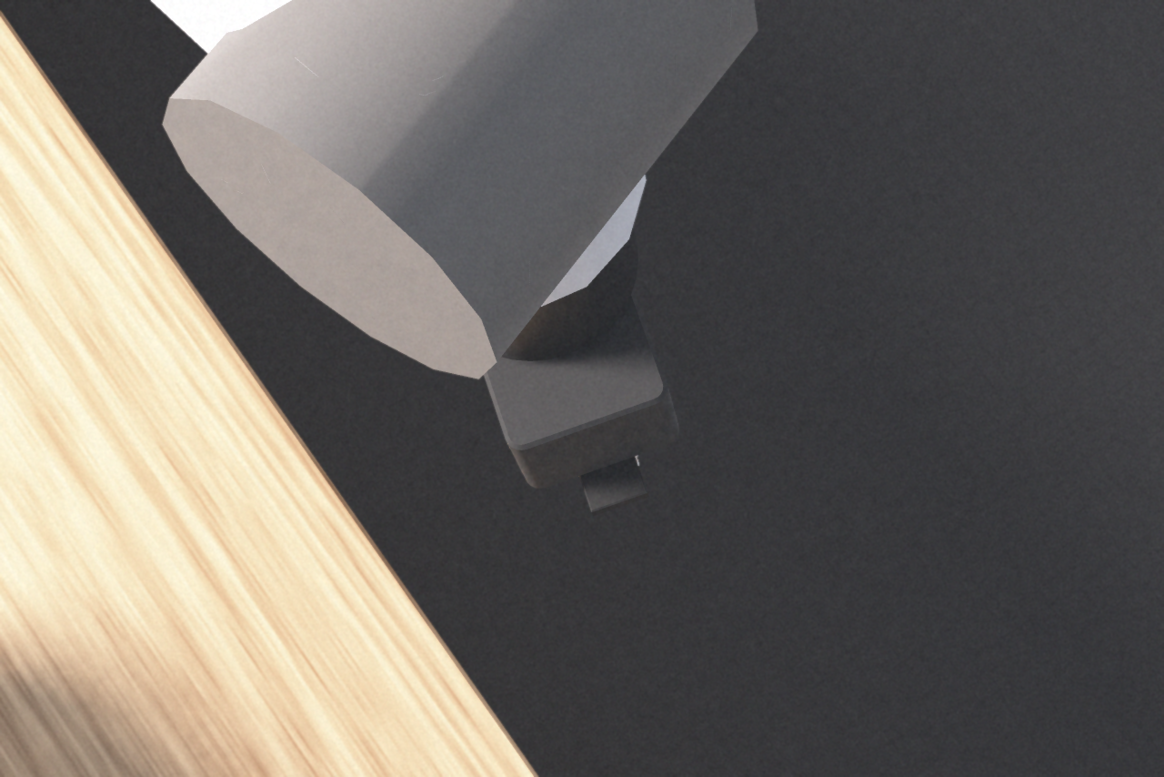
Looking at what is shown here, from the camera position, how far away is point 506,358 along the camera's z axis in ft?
2.56

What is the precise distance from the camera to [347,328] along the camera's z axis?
6.471 feet

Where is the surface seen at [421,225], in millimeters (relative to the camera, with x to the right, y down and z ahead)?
(-37, -37, 597)

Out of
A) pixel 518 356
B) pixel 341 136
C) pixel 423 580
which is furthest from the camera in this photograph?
pixel 423 580

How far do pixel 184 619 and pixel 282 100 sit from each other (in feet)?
1.96

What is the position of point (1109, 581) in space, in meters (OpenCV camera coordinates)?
(0.396, 0.145, 1.947)

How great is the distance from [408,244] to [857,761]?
1.35m

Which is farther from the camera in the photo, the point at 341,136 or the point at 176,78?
the point at 176,78

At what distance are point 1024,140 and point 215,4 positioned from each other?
1.50 meters

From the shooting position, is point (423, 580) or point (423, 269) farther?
point (423, 580)

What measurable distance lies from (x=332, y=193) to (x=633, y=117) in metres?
0.08

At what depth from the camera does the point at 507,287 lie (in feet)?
2.02

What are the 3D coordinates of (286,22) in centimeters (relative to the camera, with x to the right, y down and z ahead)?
(-7.0, -8.6, 61.3)

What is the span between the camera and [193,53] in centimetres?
203.4

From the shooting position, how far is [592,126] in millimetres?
620

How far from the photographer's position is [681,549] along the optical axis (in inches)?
76.19

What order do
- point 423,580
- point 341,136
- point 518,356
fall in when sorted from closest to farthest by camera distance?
point 341,136
point 518,356
point 423,580

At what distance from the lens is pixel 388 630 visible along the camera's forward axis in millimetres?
1166

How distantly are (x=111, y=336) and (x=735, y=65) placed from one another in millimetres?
951

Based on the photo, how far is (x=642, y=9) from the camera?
62.2 centimetres

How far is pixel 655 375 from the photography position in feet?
2.54

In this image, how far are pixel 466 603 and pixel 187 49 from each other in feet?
1.62
